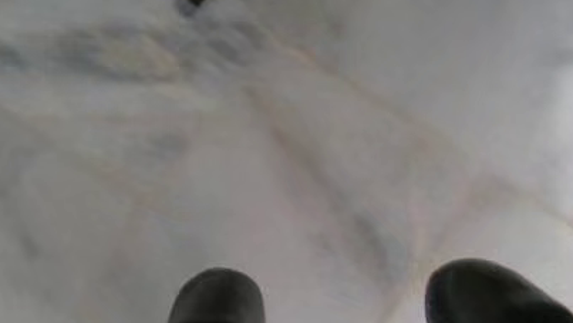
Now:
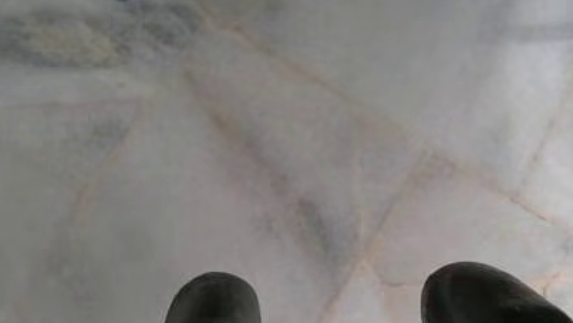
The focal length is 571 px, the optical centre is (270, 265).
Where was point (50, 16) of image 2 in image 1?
[117, 30]
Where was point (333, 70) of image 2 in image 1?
[393, 90]
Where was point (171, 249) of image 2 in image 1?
[227, 261]
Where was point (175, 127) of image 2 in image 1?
[235, 141]
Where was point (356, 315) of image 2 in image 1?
out of view
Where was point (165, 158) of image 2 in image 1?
[224, 172]
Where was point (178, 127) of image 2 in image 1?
[238, 141]
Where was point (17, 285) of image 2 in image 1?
[75, 290]
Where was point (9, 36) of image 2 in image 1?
[77, 48]
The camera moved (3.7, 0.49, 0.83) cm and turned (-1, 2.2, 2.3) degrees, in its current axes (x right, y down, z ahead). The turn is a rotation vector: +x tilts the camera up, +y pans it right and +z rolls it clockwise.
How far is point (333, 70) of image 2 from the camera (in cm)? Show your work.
Match in image 1: (393, 90)
Lens distortion: small
Corrected for the turn = (393, 90) rotated by (1, -2.2, -2.3) degrees = (364, 76)
Parallax in x = 364 - 333 = 31 px
Pixels from centre = 364 - 270 = 94 px
Depth = (focal length · move right - pixels from centre · move ahead) / parallax = (571 · 3.7 - 94 · 0.83) / 31 = (2112.7 - 78.02) / 31 = 2034.68 / 31 = 65.6 cm
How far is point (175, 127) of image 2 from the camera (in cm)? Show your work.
Match in image 1: (235, 141)
Lens distortion: small
Corrected for the turn = (235, 141) rotated by (1, -2.2, -2.3) degrees = (208, 132)
Parallax in x = 208 - 175 = 33 px
Pixels from centre = 208 - 270 = -62 px
Depth = (focal length · move right - pixels from centre · move ahead) / parallax = (571 · 3.7 - (-62) · 0.83) / 33 = (2112.7 - (-51.46)) / 33 = 2164.16 / 33 = 65.6 cm
